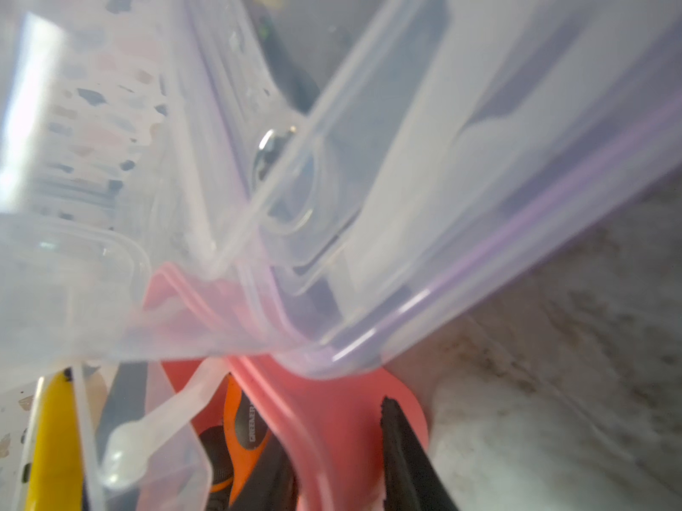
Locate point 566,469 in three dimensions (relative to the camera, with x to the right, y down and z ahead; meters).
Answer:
(0.072, 0.064, 0.092)

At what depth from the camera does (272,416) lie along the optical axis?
76mm

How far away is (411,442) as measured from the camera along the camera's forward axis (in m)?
0.075

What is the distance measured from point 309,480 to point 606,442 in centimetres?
8.9

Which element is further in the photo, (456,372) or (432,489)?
(456,372)

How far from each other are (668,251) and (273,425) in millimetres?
120

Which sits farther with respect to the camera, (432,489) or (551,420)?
(551,420)

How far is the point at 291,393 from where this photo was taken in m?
0.078

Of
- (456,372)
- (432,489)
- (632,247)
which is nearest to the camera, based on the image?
(432,489)

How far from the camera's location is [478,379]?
111 millimetres

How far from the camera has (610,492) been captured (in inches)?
3.35

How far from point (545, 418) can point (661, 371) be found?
34 millimetres

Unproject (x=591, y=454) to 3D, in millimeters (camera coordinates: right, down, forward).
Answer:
(77, 57, 89)

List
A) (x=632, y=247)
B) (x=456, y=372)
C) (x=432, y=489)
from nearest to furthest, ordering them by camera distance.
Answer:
(x=432, y=489), (x=632, y=247), (x=456, y=372)

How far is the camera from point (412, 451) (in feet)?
0.235

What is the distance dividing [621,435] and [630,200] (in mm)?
66

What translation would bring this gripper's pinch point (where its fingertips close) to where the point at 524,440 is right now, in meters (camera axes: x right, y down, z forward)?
(0.063, 0.010, 0.005)

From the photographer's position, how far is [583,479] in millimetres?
89

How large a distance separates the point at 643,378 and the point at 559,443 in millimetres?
31

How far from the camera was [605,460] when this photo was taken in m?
0.086

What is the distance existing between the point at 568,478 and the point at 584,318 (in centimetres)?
4.8

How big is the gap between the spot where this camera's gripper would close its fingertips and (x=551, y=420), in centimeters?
7.0

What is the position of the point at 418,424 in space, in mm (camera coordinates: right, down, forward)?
(31, 64, 117)

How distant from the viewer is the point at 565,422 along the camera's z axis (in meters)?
0.093

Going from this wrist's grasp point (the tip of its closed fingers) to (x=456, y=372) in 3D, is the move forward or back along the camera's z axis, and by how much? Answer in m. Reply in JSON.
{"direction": "forward", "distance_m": 0.022}

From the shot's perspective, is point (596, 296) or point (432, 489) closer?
point (432, 489)
